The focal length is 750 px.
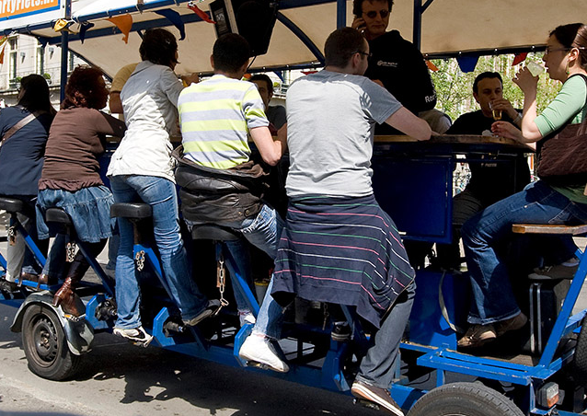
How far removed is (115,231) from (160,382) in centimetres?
125

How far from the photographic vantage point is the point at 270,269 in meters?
4.90

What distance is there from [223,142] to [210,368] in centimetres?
248

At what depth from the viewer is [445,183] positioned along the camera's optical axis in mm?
4155

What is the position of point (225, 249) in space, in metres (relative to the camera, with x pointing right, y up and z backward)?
(-0.41, -0.25, -4.53)

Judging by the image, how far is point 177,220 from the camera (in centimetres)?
480

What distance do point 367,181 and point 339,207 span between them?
0.64 feet

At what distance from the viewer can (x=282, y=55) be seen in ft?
25.6

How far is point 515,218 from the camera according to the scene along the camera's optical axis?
3888 millimetres

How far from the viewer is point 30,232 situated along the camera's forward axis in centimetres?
596

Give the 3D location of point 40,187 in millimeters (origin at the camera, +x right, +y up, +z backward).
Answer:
(-1868, 150, -5385)

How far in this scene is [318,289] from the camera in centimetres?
388

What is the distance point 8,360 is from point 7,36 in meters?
2.79

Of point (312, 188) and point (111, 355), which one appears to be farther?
point (111, 355)

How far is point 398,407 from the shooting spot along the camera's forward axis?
3930 mm

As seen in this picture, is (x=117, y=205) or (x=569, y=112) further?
(x=117, y=205)

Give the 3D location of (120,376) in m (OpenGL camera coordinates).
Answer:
(-1.34, -1.32, -5.78)

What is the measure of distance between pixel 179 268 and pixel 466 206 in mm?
1848

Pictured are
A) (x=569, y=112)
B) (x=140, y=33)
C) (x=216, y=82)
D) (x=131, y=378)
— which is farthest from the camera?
(x=140, y=33)

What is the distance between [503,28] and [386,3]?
187 centimetres

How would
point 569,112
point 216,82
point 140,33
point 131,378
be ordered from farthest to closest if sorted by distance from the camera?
point 140,33
point 131,378
point 216,82
point 569,112

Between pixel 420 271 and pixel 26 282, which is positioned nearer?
pixel 420 271

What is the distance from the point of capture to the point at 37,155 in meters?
5.73
